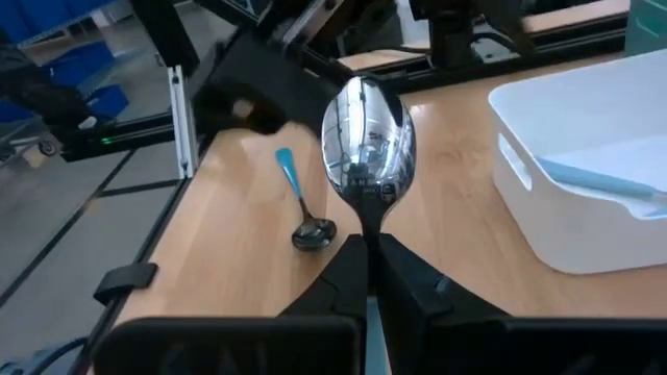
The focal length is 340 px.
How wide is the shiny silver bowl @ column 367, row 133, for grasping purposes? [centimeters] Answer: Around 2.8cm
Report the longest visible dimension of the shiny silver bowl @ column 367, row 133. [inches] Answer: Around 1.9in
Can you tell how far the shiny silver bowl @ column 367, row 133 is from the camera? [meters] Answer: Around 0.100m
